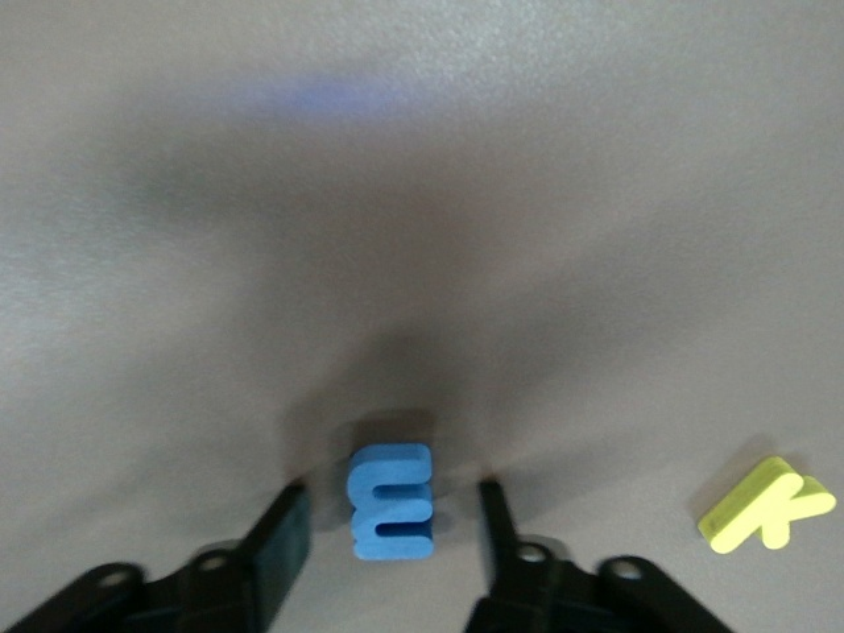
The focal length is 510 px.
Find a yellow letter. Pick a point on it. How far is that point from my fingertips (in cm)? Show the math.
Where the fingertips would meet: pixel (391, 504), depth ~ 16.4 cm
Yellow letter: pixel (765, 504), depth ~ 14.4 cm
Forward = object depth - fingertip depth = 14.4 - 16.4 = -2.0 cm
Right of the fingertips ~ 10.8 cm
Down from the fingertips ~ -0.7 cm
Distance = sqrt(forward**2 + right**2 + down**2) = sqrt((-2.0)**2 + 10.8**2 + (-0.7)**2) = 11.0 cm
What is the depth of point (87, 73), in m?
0.106
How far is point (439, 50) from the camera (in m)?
0.106
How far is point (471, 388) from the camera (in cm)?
13.6
